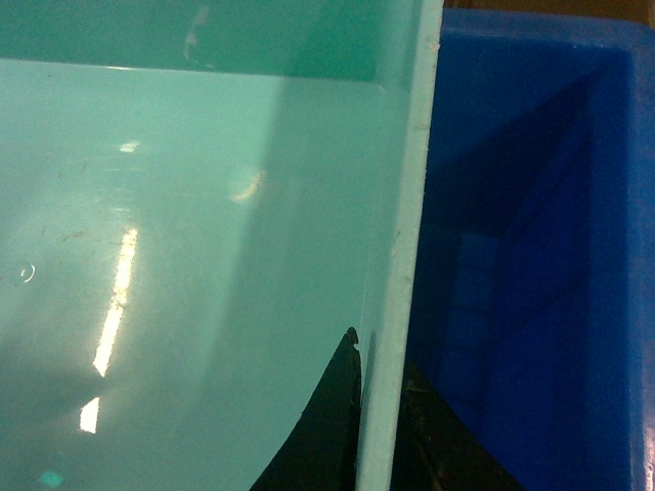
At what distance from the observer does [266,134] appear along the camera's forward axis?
18.0 cm

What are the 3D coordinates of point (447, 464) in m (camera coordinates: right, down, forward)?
(0.018, 0.032, 0.063)

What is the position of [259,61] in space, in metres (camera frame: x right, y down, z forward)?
(-0.033, -0.085, 0.179)

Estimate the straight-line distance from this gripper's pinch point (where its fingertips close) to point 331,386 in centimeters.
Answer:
2.4

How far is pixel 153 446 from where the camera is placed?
150mm

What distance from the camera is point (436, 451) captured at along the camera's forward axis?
0.065 meters

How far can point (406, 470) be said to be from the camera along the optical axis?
72 millimetres

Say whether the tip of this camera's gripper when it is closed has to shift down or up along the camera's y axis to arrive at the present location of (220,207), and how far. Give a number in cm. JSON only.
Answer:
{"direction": "up", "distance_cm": 4.3}

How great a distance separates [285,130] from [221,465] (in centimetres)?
13.6

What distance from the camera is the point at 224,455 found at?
147mm

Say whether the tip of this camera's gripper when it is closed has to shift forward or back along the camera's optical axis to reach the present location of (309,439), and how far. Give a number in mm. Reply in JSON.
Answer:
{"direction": "back", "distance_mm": 34}

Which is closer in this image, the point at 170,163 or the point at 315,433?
the point at 315,433

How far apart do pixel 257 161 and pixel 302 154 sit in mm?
20

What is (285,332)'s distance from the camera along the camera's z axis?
16.0 centimetres

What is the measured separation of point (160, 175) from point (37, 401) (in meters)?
0.103

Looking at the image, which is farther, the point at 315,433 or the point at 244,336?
the point at 244,336

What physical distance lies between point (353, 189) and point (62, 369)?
0.451 feet

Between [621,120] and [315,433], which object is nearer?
[315,433]

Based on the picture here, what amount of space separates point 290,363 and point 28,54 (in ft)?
0.620

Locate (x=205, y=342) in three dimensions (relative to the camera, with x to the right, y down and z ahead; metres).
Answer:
(-0.050, 0.034, 0.160)

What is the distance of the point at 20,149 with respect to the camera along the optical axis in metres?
0.188

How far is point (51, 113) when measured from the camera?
0.191m

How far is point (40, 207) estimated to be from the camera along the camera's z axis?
18.1 centimetres

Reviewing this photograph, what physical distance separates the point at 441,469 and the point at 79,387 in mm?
154

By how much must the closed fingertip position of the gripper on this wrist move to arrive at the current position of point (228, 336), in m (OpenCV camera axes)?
(-0.050, 0.009, 0.059)
